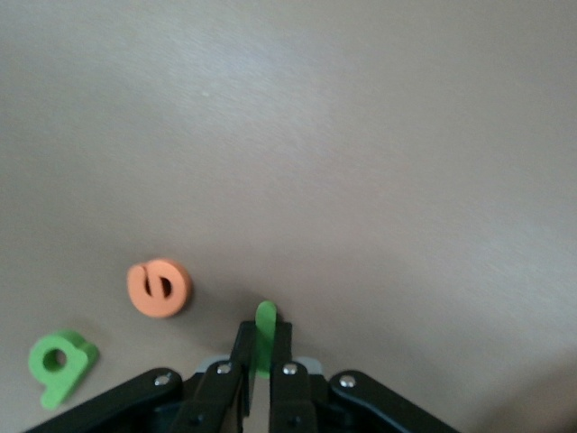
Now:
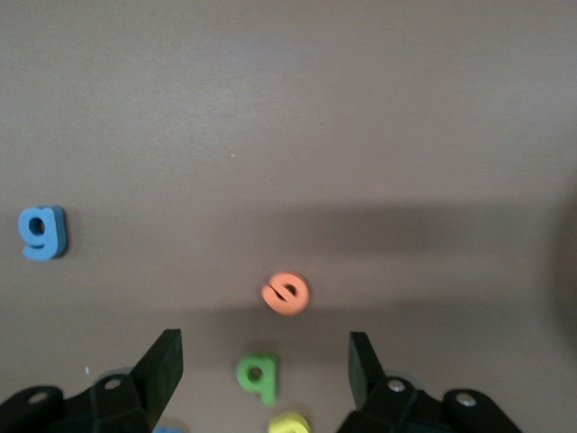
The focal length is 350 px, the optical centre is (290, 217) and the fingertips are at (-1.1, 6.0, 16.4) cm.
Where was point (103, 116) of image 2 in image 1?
out of view
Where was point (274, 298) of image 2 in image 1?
[139, 286]
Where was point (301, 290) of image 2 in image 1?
[177, 294]
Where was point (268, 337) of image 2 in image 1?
[102, 323]
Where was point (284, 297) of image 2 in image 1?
[152, 291]
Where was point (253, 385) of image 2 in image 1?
[44, 373]
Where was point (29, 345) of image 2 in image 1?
out of view
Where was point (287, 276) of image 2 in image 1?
[170, 268]
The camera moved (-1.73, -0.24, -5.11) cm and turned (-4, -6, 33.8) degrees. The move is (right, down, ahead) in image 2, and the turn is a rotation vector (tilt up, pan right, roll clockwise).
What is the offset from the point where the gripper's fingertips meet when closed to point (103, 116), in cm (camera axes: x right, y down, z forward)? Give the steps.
Match in image 1: out of view, so can't triangulate
Depth ≈ 20.7 cm
Right of the camera = (x - centre x) × depth / focal length = (103 - 290) × 20.7 / 350 = -11.1 cm
Down from the camera = (y - centre y) × depth / focal length = (116 - 217) × 20.7 / 350 = -6.0 cm
Offset = (right, down, depth) - fingertips = (-11.1, -6.0, 20.7) - (-1.1, 6.0, 16.4) = (-10.0, -12.0, 4.3) cm
Between the fingers? no
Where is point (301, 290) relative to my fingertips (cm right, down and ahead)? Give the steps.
Match in image 1: (177, 294)
Lens distortion: small
With the camera's turn undone = (177, 294) rotated by (4, 6, -33.8) degrees = (268, 306)
Disparity in x = 268 - 301 = -33 px
Pixels from centre = 268 - 290 = -22 px
Depth = (focal length × move right - pixels from centre × move ahead) / disparity = (350 × (-1.73) - (-22) × (-5.11)) / (-33) = (-605.5 - 112.42) / (-33) = -717.92 / (-33) = 21.8 cm
Right of the camera = (x - centre x) × depth / focal length = (301 - 290) × 21.8 / 350 = 0.7 cm
Down from the camera = (y - centre y) × depth / focal length = (290 - 217) × 21.8 / 350 = 4.5 cm
Offset = (right, down, depth) - fingertips = (0.7, 4.5, 21.8) - (-1.1, 6.0, 16.4) = (1.8, -1.5, 5.4) cm
Between the fingers? no
